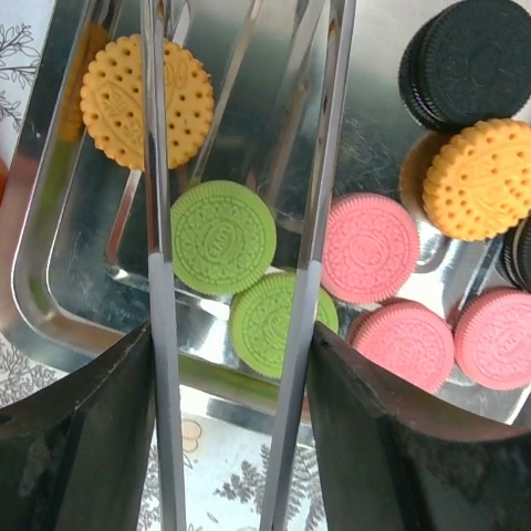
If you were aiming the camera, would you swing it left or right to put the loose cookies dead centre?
right

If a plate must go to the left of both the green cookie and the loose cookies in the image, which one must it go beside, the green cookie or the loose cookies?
the green cookie

